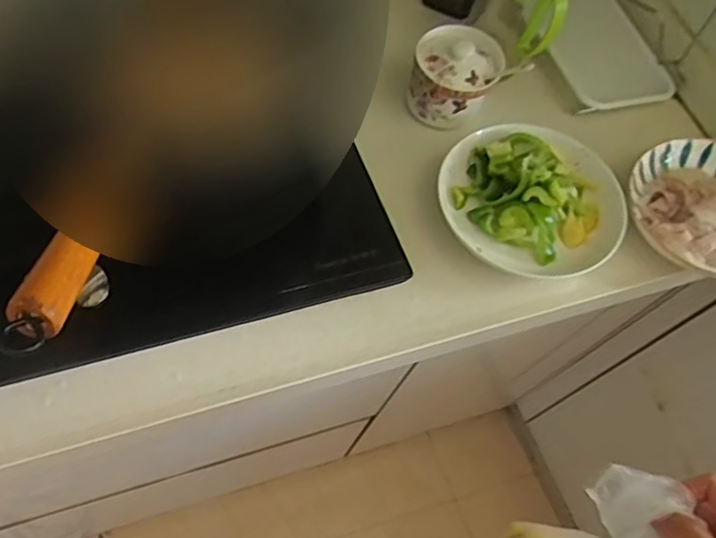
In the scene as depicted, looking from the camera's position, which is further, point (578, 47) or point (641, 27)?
point (578, 47)

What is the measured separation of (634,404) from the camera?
3.435 feet

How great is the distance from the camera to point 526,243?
69.5cm

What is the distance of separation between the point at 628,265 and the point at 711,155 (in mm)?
151

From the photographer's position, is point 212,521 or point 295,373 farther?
point 212,521

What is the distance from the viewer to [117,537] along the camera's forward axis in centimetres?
112.5

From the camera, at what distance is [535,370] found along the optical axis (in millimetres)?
1269

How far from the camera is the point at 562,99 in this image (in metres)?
0.819

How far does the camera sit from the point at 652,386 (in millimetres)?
994

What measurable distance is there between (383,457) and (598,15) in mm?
906

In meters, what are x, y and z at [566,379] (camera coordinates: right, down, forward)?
(0.384, 0.219, 1.201)

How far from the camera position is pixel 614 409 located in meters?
1.091

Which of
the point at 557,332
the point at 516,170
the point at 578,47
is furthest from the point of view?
the point at 557,332

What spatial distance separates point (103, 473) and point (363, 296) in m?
0.840

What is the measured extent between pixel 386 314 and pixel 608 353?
60.5 centimetres

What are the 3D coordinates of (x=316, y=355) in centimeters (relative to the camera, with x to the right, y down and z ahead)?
(-4.4, 8.9, 59.5)

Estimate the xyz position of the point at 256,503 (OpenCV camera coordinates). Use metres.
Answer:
(-0.223, 0.517, 1.238)

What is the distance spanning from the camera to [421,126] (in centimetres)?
79.6

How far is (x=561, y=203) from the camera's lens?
2.283 feet

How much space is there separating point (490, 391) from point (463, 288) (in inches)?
34.13

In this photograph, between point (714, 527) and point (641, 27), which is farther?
point (641, 27)

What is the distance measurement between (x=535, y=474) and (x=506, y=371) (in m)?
0.258

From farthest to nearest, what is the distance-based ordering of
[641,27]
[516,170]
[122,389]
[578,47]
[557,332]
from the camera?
[557,332] > [578,47] > [641,27] > [516,170] > [122,389]
